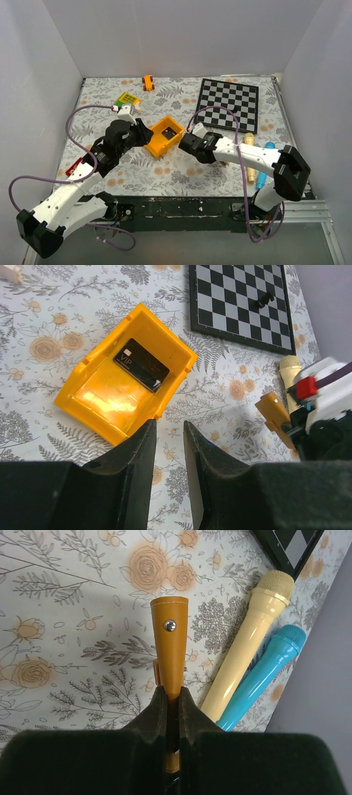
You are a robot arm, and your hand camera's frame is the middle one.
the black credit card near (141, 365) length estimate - 0.088 m.
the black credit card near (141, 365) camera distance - 0.372 m.
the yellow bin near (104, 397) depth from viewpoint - 0.340 m.
